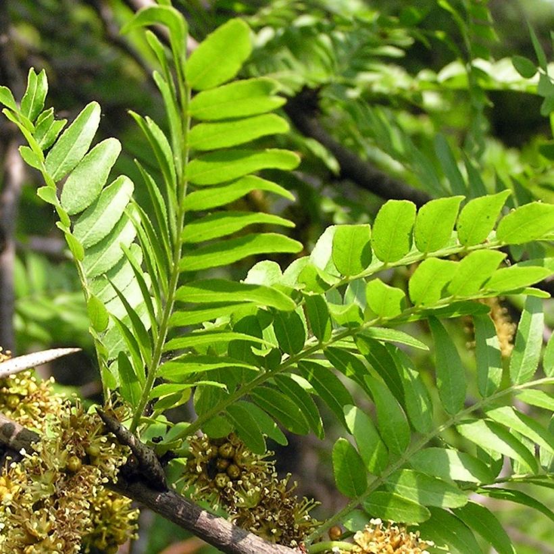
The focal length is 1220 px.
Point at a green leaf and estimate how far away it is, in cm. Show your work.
Pixel: (233, 294)
Endpoints: (178, 288), (294, 302)
Size in the image = sqrt((294 - 178)**2 + (302 - 288)**2) = 117 px
Real size ~ 2.5 cm
Depth = focal length * real size / size in the image = 1220 * 2.5 / 117 = 26.1 cm
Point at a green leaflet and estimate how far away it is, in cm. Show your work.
Pixel: (237, 250)
Endpoints: (179, 263), (300, 242)
Size in the image = sqrt((300 - 179)**2 + (263 - 242)**2) = 123 px
Real size ~ 2.6 cm
Depth = focal length * real size / size in the image = 1220 * 2.6 / 123 = 25.8 cm
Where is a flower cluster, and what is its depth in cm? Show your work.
Pixel: (247, 490)
Endpoints: (189, 446), (308, 533)
Size in the image = sqrt((308 - 189)**2 + (533 - 446)**2) = 147 px
Real size ~ 3.7 cm
Depth = focal length * real size / size in the image = 1220 * 3.7 / 147 = 30.7 cm
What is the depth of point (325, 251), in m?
0.297
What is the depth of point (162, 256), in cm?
26.5
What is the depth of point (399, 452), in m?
0.298
